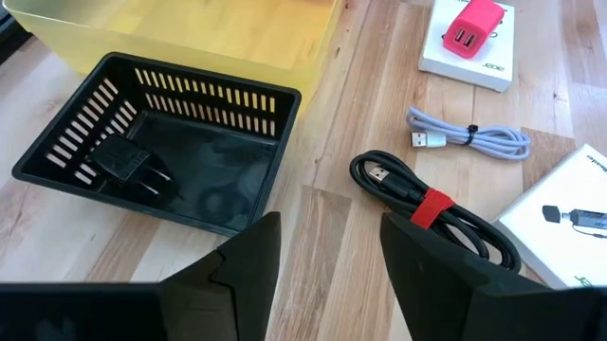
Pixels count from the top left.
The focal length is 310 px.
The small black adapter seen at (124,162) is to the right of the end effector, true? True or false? False
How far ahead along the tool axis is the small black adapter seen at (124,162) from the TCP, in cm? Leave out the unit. 10.5
